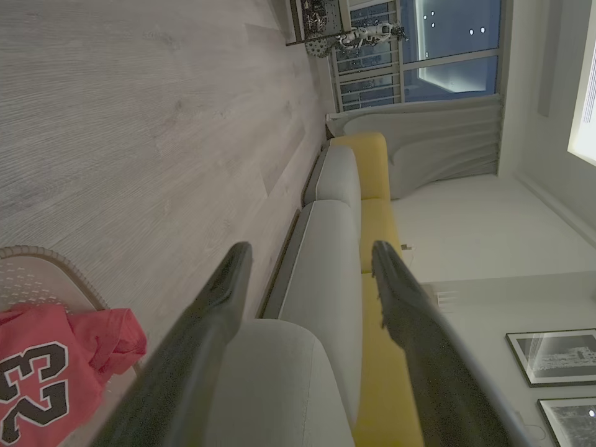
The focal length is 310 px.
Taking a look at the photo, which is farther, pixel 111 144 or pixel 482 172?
pixel 482 172

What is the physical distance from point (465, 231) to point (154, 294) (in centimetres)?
288.3

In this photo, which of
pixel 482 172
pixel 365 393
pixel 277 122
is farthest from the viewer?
pixel 482 172

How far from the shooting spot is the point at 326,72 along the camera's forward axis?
3495mm

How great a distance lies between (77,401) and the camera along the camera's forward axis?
1.211ft

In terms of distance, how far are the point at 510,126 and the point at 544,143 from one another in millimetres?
416

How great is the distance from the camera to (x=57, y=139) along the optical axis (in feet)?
1.681

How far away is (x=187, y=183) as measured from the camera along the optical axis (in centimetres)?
85.6

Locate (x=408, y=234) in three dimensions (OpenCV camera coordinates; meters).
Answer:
(1.099, 0.113, 2.971)

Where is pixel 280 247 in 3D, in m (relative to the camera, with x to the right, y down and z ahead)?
(-0.086, 0.119, 1.561)

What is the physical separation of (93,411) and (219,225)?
2.166ft

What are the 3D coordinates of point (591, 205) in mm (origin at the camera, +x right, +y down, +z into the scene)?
(2714, -165, 2560)

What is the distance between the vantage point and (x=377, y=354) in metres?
1.575

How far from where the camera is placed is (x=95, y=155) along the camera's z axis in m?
0.581

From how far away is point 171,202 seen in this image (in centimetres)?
78.7

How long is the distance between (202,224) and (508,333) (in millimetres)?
2359

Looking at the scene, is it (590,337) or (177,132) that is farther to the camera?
(590,337)

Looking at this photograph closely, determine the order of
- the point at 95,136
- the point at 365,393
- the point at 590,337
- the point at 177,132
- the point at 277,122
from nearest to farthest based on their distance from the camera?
1. the point at 95,136
2. the point at 177,132
3. the point at 365,393
4. the point at 277,122
5. the point at 590,337

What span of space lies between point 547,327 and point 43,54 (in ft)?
9.832

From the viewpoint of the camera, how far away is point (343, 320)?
3.695 ft

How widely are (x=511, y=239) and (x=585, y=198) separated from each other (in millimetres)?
870

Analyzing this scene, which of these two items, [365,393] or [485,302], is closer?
[365,393]

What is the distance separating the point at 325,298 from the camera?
1.168m
